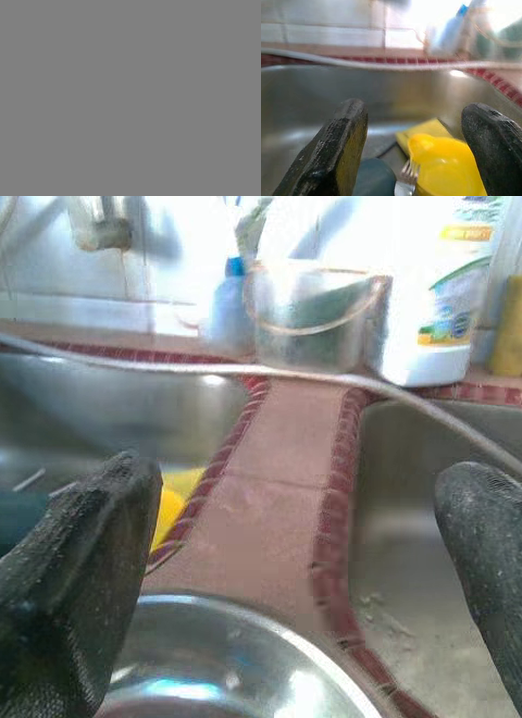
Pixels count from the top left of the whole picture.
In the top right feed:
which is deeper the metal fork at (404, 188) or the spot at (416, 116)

Looks like the spot at (416, 116).

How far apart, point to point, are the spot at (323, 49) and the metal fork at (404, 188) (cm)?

Just about 27.2 centimeters.

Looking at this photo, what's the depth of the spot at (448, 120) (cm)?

39.6 centimeters, roughly.

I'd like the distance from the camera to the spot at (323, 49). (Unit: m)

Somewhere near 0.368 meters.

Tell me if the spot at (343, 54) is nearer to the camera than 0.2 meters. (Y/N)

N

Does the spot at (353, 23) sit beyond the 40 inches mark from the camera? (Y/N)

N

